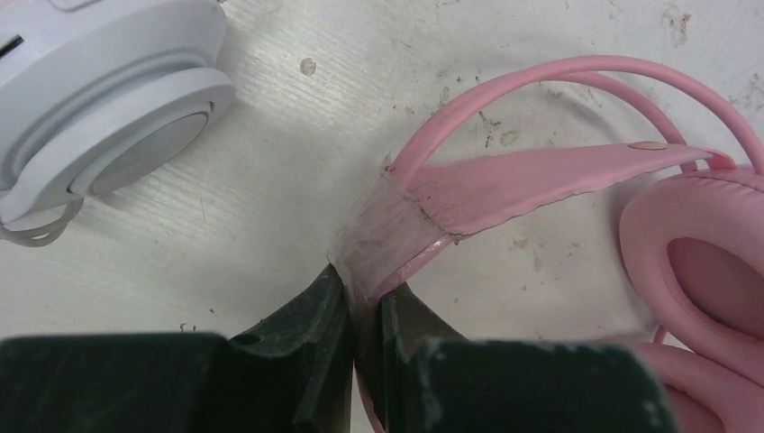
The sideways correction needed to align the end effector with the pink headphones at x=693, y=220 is 13 cm right.
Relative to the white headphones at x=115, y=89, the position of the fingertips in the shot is lower.
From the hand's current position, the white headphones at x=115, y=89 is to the left.
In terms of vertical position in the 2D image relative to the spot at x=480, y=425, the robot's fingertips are further up.
